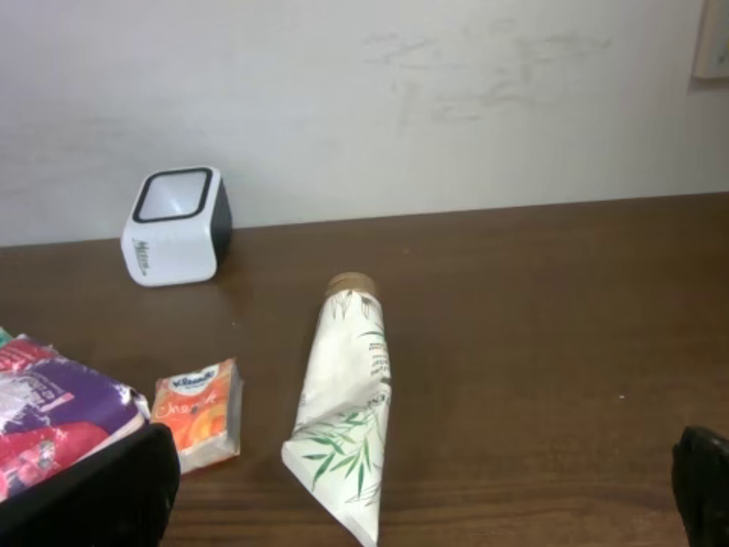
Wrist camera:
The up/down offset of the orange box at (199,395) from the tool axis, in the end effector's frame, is 13.9 cm down.
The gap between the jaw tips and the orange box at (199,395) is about 27.7 cm.
